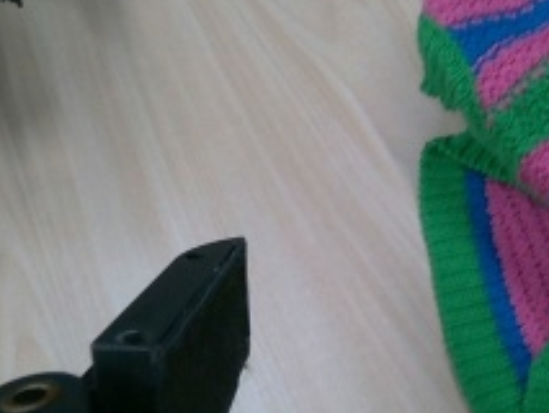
### What depth does the camera see the point at (529, 326) at? Round it.
6 inches

### Compared with the point at (57, 65), is the point at (225, 365) closer to the camera?
yes

### hey which is further back, the point at (429, 158) or the point at (24, 391)
the point at (429, 158)

### Depth of the point at (16, 254) from the viewer? Round it.
10 inches

### Along the viewing direction, how far away is the point at (266, 125)? Round it.
10 inches

